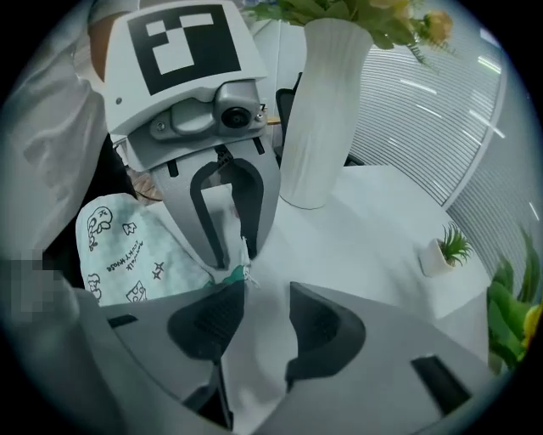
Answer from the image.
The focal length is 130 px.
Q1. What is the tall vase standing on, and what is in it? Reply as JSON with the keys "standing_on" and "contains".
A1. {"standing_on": "white table", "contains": "flowers"}

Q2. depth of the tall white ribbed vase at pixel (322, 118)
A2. Approximately 11.2cm

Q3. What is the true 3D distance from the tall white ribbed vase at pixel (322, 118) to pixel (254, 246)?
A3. Approximately 15.6cm

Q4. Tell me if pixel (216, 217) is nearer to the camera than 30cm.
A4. Yes

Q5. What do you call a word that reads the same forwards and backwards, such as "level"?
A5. A palindrome

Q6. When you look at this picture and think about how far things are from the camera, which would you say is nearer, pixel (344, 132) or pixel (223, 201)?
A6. Pixel (344, 132)

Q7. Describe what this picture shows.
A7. A wide-angle view from a gripper shows a second gripper with a black and white marker near a patterned cloth, beside a white table with a vase of flowers and a small potted plant.

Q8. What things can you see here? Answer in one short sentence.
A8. I can see two grippers, a patterned cloth, a white vase with flowers, a small potted plant, a white table and window blinds.

